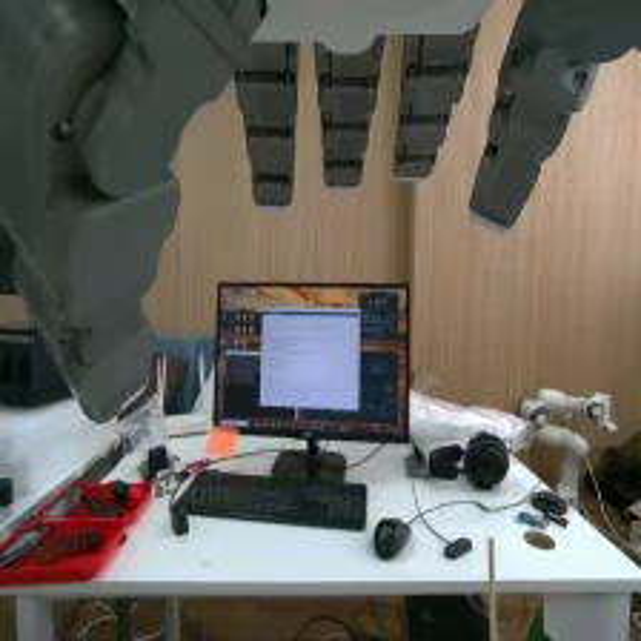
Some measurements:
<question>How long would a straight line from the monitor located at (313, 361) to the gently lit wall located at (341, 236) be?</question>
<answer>1.79 m.</answer>
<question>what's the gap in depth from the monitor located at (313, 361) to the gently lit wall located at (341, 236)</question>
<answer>1.71 m.</answer>
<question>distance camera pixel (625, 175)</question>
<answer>2.69 m.</answer>
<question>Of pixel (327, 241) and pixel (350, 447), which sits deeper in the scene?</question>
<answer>Pixel (327, 241).</answer>
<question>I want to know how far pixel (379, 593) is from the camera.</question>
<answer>0.70 m.</answer>
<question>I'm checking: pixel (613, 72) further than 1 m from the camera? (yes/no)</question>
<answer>Yes.</answer>
